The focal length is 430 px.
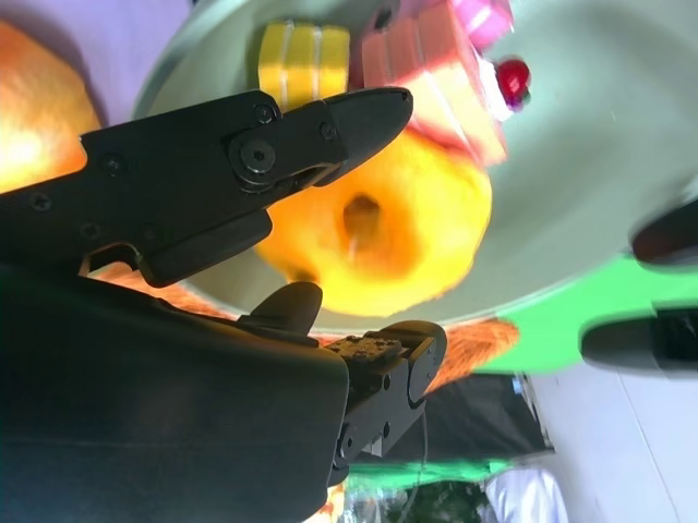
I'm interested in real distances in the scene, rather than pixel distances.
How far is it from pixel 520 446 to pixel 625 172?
40.20 inches

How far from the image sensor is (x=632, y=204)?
0.214 m

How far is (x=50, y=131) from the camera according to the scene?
0.538 feet

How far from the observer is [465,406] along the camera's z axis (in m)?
1.052

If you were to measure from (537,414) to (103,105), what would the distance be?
119.6cm

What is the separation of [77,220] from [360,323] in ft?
0.562

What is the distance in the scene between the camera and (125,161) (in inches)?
2.65

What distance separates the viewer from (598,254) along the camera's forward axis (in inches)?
8.89

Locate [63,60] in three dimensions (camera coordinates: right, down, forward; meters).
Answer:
(-0.119, -0.082, 0.171)

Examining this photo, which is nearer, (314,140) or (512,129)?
(314,140)

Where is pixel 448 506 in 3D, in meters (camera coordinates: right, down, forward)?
(0.803, 2.110, 3.596)

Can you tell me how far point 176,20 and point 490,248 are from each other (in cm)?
20.0

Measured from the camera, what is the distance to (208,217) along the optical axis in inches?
3.03

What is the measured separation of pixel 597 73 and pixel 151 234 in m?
0.216

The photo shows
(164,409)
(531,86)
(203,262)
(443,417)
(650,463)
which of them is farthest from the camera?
(650,463)

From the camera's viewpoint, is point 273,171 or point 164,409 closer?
point 164,409

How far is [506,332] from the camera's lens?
33.8cm

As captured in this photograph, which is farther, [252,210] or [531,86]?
[531,86]

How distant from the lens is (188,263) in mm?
77

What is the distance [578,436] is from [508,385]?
1673 mm

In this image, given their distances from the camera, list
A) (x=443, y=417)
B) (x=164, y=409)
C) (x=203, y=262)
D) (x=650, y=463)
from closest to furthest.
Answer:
(x=164, y=409) < (x=203, y=262) < (x=443, y=417) < (x=650, y=463)

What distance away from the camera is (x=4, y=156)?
163 mm

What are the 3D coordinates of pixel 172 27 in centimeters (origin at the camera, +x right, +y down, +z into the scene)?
(-7.7, -9.8, 17.6)
